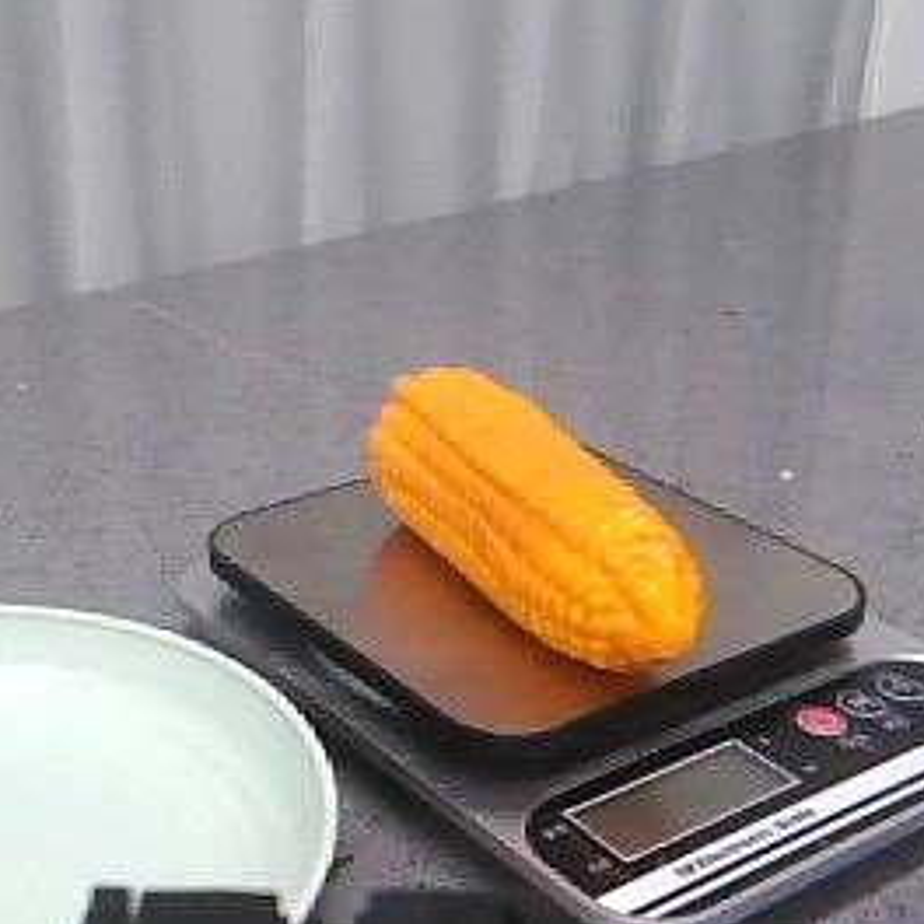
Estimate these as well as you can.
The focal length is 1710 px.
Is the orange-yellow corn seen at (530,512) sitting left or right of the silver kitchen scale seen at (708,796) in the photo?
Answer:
left
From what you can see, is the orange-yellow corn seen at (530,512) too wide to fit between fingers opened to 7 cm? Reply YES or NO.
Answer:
NO
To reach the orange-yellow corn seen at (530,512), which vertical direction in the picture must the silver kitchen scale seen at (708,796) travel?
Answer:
up
